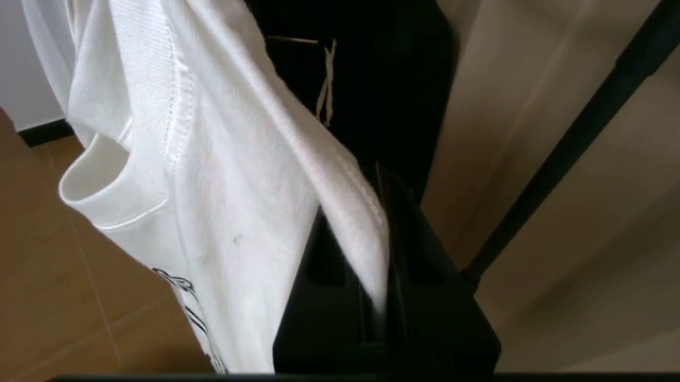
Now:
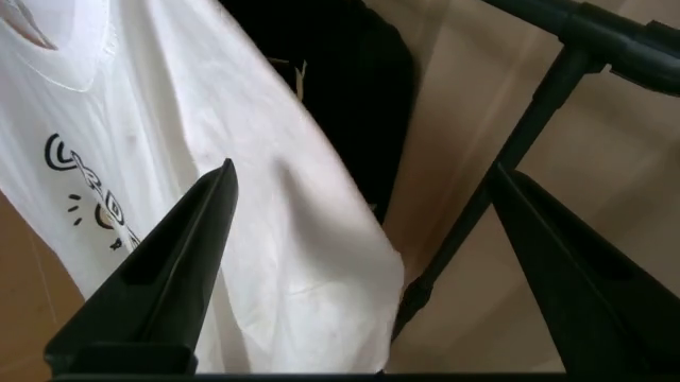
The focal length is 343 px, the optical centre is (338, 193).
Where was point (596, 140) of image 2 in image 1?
[669, 109]
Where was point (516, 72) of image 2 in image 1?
[572, 38]
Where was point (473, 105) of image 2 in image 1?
[519, 78]
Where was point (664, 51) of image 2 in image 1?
out of view
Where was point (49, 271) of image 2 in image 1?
[93, 261]
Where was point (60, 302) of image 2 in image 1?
[105, 291]
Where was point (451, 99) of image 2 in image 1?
[494, 72]
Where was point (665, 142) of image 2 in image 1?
out of view
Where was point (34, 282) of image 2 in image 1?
[81, 272]
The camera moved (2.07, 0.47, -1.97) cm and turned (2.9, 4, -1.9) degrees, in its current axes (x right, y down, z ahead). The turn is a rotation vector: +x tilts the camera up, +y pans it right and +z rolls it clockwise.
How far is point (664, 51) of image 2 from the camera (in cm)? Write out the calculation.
In image 1: out of view, so can't triangulate
Depth ≈ 18.9 cm
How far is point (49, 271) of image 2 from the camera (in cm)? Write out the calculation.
In image 1: (93, 261)
Lens distortion: too large to triangulate
Depth ≈ 109.9 cm
